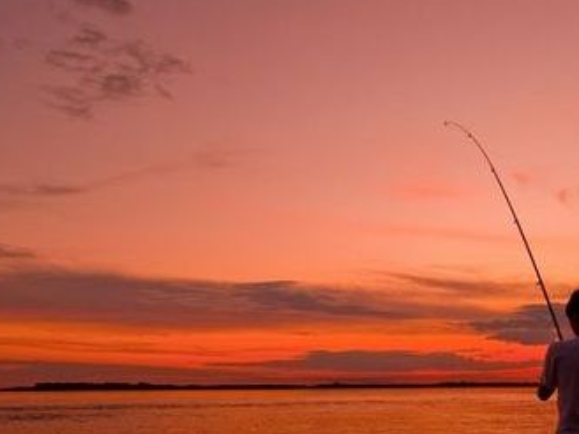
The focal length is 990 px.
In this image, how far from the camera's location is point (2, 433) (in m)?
58.7

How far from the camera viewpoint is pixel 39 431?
60915 millimetres

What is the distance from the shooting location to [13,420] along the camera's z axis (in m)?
80.4

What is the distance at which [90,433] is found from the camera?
58583mm

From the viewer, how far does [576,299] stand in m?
7.87

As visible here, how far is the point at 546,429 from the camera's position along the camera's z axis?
60.4 metres

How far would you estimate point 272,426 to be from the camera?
223 ft
